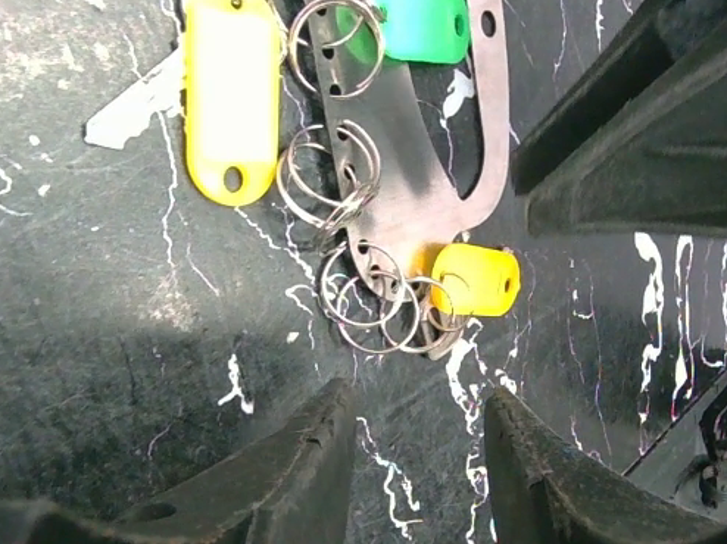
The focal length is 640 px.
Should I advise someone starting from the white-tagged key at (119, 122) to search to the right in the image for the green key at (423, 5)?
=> yes
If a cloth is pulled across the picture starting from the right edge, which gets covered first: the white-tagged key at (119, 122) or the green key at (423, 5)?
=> the green key
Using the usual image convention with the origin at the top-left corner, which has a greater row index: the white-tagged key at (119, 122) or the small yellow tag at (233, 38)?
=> the white-tagged key
